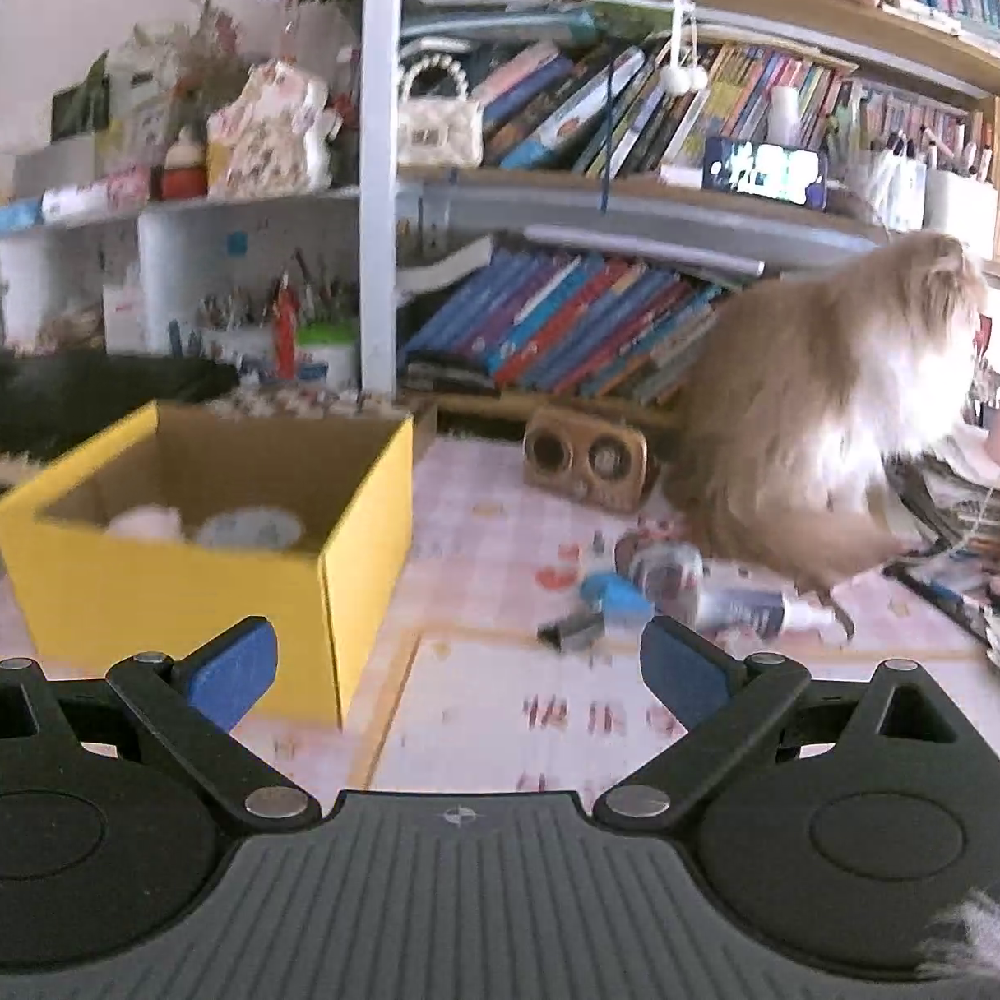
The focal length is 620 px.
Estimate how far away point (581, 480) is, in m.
0.59
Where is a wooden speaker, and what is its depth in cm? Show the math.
Position in the image: (590, 460)
Edge pixels: (574, 499), (598, 418)
Apparent size = sqrt((598 - 574)**2 + (499 - 418)**2) = 84 px
Actual size ~ 8.4 cm
Depth = focal length * actual size / apparent size = 620 * 8.4 / 84 = 62.0 cm
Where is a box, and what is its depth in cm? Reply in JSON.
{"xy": [97, 597], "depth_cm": 31.3}
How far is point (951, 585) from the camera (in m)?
0.43
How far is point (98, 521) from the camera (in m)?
0.42
